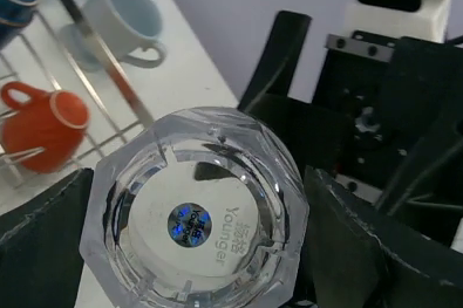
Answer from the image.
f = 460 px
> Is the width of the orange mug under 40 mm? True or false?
False.
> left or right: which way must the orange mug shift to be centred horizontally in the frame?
Right.
